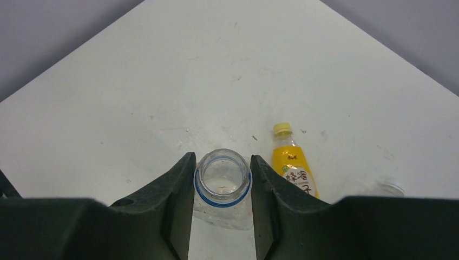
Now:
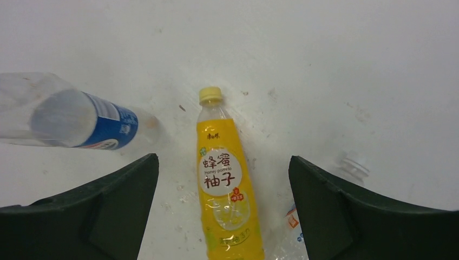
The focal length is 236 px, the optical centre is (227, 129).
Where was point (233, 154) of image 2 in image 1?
[307, 172]
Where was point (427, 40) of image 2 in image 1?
[424, 108]
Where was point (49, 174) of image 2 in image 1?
[132, 183]
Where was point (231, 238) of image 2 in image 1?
hidden
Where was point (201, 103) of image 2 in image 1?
[277, 134]
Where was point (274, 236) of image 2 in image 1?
hidden
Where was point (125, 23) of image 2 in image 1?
[211, 71]
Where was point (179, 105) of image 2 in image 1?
[252, 136]
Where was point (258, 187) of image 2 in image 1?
hidden
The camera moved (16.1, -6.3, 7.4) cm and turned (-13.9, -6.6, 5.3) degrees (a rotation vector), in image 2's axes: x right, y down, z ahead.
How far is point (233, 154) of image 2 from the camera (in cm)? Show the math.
In image 1: (307, 172)
Lens distortion: small
Corrected for the turn = (307, 172) rotated by (13.9, 6.6, -5.3) degrees = (339, 106)
Parallax in x = 339 - 233 = 106 px
Pixels from centre = 339 - 227 = 112 px
Depth = (focal length · move right - pixels from centre · move ahead) / parallax = (236 · 16.1 - 112 · 7.4) / 106 = (3799.6 - 828.8) / 106 = 2970.8 / 106 = 28.0 cm
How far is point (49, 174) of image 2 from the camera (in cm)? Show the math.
In image 1: (132, 183)
Lens distortion: small
Corrected for the turn = (132, 183) rotated by (13.9, 6.6, -5.3) degrees = (167, 131)
Parallax in x = 167 - 49 = 118 px
Pixels from centre = 167 - 227 = -60 px
Depth = (focal length · move right - pixels from centre · move ahead) / parallax = (236 · 16.1 - (-60) · 7.4) / 118 = (3799.6 - (-444)) / 118 = 4243.6 / 118 = 36.0 cm
